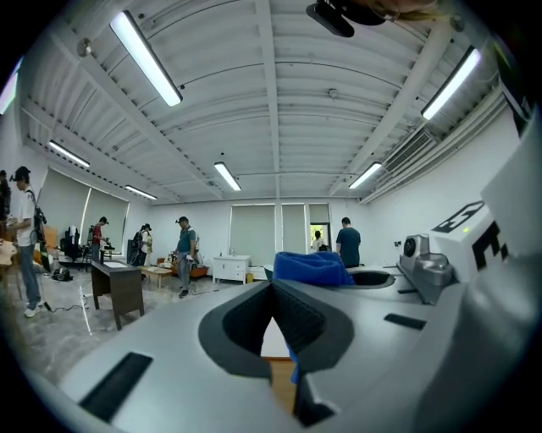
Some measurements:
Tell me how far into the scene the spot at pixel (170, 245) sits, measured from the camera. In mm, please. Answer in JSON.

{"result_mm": 3920}

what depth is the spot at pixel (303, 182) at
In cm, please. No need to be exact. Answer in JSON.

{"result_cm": 359}

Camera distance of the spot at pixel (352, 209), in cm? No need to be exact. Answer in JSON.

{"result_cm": 404}

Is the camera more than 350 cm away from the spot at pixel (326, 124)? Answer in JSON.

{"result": false}

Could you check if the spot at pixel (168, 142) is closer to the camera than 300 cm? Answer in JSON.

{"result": true}

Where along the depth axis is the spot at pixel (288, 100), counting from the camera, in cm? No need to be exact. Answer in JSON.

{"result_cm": 132}

